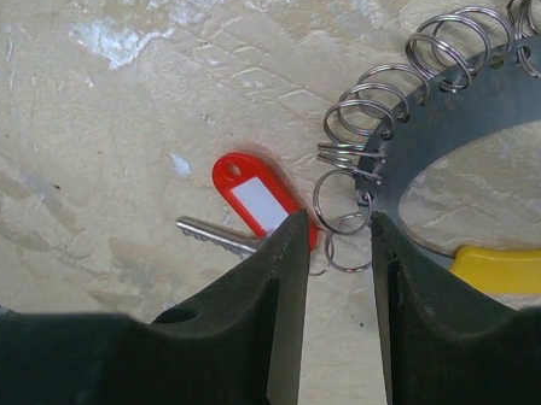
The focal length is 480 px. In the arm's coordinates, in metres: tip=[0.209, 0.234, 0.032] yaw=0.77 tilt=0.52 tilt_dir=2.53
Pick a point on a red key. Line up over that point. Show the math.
Red key: at (248, 182)
Going straight down, the gripper lands at: (341, 194)
Offset right in the picture ≈ -0.033 m
Offset up in the picture ≈ 0.005 m
Picture right, in the arm's axes = (cos(yaw), sin(yaw)) = (cos(0.77), sin(0.77)) = (0.718, 0.696)
Picture up, in the arm's axes = (-sin(yaw), cos(yaw)) = (-0.696, 0.718)
Move = offset right × picture right + offset up × picture up = -0.033 × (0.718, 0.696) + 0.005 × (-0.696, 0.718) = (-0.027, -0.019) m
Target = tip + move = (0.209, 0.234) + (-0.027, -0.019) = (0.182, 0.215) m
Length of the move = √((-0.027)² + (-0.019)²) = 0.033 m
Lined up before the move (within 0.02 m)? 0.033 ≥ 0.02, so no
